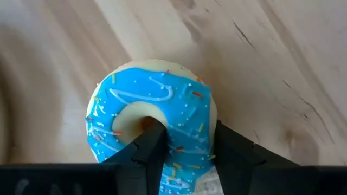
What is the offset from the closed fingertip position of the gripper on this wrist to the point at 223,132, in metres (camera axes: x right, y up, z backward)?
(0.014, 0.002, 0.021)

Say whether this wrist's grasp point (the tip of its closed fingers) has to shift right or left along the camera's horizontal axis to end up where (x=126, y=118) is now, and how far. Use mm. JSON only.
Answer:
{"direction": "left", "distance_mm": 36}

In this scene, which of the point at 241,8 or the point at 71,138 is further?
the point at 71,138

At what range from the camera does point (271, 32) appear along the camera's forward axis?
0.110m

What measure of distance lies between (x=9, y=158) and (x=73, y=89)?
0.314 feet

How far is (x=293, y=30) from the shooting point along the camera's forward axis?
0.108m

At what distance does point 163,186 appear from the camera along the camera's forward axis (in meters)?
0.098

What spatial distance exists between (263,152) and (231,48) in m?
0.073

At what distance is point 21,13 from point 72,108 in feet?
0.291

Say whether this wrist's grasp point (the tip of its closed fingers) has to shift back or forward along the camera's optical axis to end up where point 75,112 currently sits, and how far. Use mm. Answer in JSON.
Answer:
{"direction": "forward", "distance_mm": 34}

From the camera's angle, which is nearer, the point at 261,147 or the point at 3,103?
the point at 261,147

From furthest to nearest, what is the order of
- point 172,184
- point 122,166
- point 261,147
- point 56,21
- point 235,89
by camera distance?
point 56,21 > point 235,89 > point 172,184 > point 261,147 > point 122,166

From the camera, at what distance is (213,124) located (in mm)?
89

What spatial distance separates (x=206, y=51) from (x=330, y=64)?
0.247 ft

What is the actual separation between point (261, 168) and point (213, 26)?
93 mm

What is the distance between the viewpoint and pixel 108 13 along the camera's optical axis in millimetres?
130

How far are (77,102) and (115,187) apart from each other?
126mm

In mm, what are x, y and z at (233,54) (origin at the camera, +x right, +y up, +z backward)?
(39, 30, -116)

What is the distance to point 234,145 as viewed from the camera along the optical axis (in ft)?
0.241

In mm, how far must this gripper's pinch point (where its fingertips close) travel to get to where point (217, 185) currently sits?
46

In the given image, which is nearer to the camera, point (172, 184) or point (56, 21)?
point (172, 184)

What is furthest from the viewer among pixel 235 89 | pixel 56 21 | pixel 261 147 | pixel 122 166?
pixel 56 21

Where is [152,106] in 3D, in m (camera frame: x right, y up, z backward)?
(-0.011, -0.004, -0.088)

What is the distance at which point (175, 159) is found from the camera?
0.091 m

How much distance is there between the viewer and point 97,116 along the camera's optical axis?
3.67 inches

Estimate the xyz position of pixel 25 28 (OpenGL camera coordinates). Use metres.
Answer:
(-0.124, 0.058, -0.144)

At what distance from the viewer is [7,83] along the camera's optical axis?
0.152 meters
